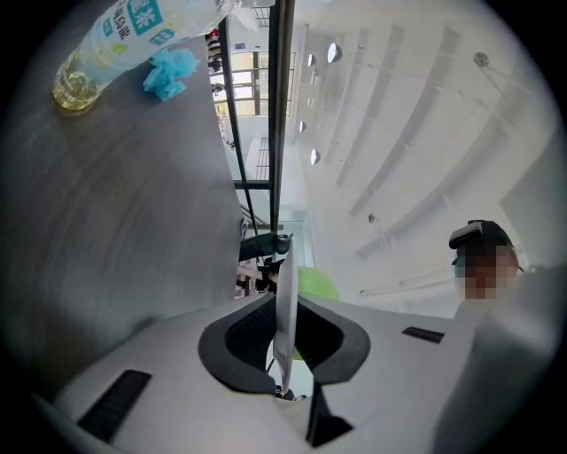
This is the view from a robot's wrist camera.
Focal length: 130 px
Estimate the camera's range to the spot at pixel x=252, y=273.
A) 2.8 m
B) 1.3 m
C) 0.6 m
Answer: B) 1.3 m
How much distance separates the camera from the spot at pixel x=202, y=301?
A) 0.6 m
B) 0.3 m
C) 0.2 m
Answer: B) 0.3 m
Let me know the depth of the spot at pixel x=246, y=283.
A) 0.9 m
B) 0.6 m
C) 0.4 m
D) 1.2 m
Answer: D) 1.2 m
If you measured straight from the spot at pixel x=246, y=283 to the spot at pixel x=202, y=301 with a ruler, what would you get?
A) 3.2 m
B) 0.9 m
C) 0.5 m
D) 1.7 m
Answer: B) 0.9 m
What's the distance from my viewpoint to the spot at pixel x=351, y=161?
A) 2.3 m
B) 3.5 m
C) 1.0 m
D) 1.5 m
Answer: B) 3.5 m
